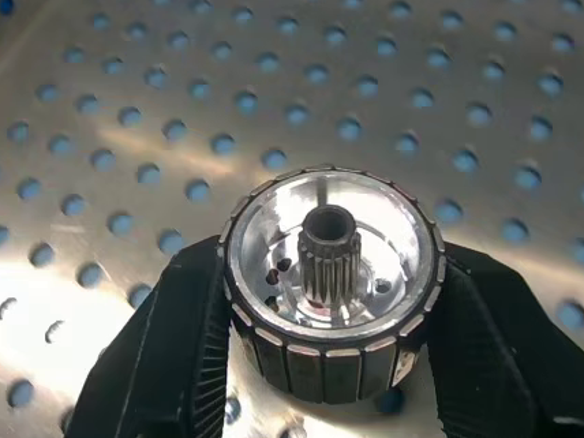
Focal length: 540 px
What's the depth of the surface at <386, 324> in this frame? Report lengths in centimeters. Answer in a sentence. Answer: The range from the camera to the surface at <386, 324> is 8.4 cm.
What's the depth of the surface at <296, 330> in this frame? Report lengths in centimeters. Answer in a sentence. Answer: The distance from the camera to the surface at <296, 330> is 8.4 cm.
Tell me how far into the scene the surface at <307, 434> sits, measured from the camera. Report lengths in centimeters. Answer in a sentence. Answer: The camera sees the surface at <307, 434> at a depth of 12.4 cm.
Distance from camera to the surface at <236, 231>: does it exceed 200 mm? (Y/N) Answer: N
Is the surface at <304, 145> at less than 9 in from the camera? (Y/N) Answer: Y
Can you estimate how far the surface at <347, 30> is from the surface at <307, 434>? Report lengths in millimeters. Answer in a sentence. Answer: The vector from the surface at <307, 434> to the surface at <347, 30> has a length of 121 mm.
